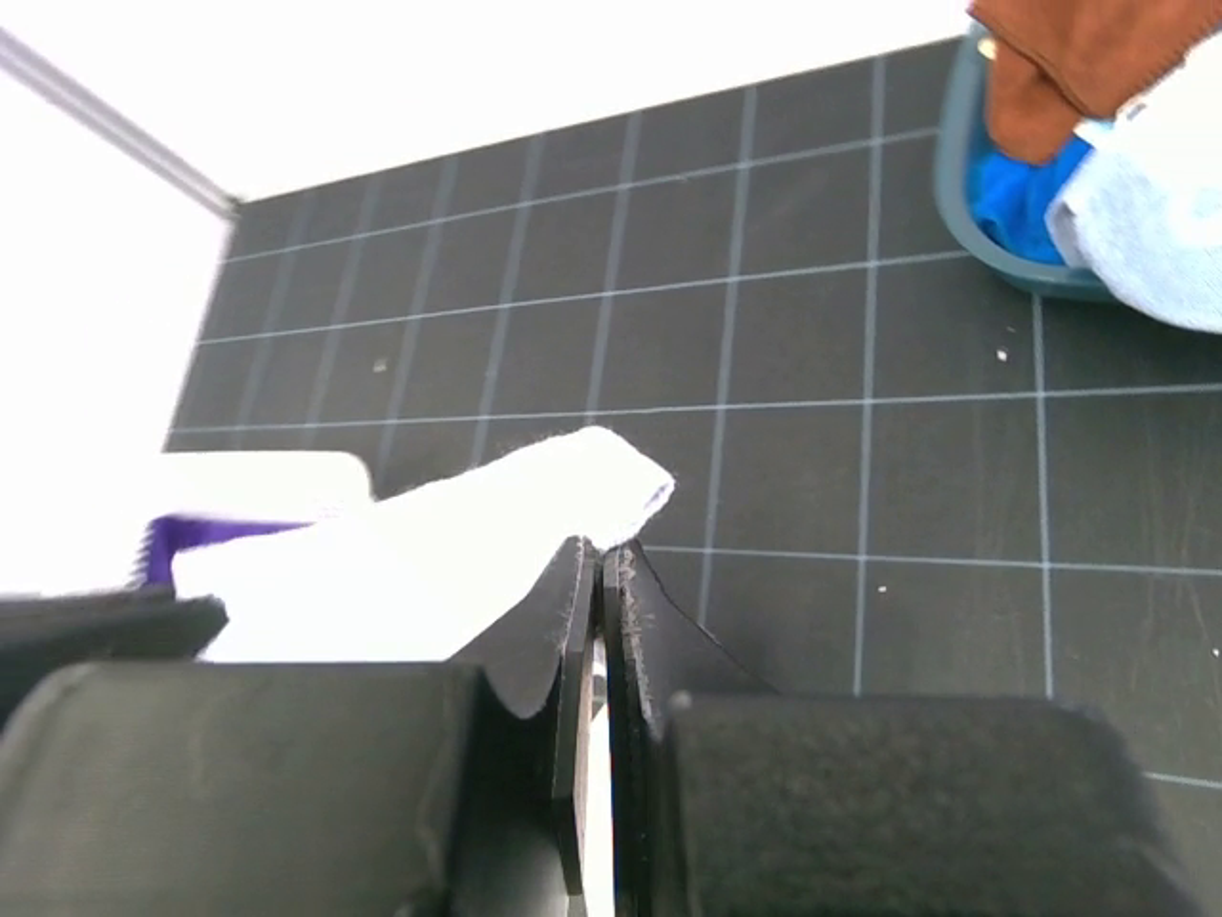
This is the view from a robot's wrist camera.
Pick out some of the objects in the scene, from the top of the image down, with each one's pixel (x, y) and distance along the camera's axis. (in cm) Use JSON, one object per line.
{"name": "brown cloth", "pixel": [1056, 63], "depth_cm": 44.7}
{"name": "blue laundry basket", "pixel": [963, 140], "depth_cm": 45.9}
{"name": "blue cloth", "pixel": [1009, 199], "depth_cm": 46.4}

